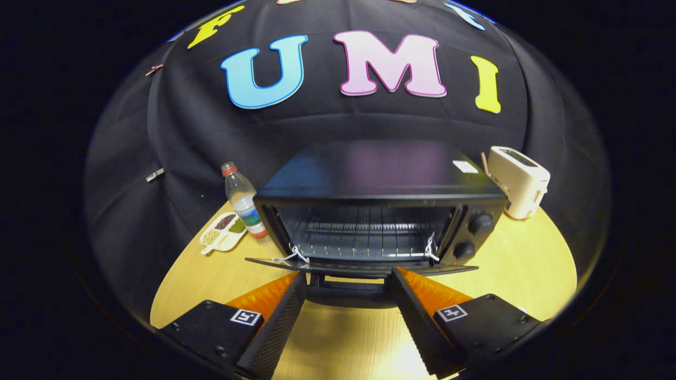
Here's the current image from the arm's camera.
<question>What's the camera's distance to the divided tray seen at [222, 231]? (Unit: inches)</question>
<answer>16.0 in</answer>
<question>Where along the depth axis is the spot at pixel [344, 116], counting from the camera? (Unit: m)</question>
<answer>0.563 m</answer>
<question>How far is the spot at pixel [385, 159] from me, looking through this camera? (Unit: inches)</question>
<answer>10.3 in</answer>
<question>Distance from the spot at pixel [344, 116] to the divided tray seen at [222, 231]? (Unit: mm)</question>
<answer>564 mm</answer>
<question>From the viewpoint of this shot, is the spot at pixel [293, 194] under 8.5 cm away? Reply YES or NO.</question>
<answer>NO</answer>
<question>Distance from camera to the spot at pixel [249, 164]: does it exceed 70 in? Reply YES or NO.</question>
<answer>NO</answer>
